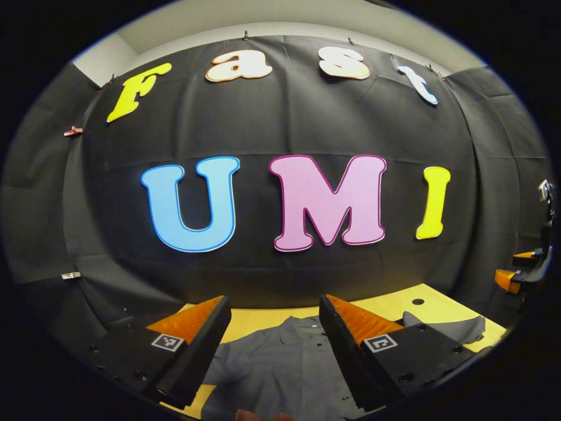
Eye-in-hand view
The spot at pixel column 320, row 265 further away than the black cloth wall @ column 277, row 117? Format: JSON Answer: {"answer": true}
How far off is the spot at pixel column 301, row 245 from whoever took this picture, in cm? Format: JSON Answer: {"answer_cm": 53.7}
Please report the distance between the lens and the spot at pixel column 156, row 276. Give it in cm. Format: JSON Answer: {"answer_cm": 56.4}
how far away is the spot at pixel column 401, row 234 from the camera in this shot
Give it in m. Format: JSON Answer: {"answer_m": 0.529}
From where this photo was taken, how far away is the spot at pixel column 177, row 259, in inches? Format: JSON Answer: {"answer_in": 21.2}
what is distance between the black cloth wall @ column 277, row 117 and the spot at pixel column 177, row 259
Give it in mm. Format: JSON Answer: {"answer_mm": 598}
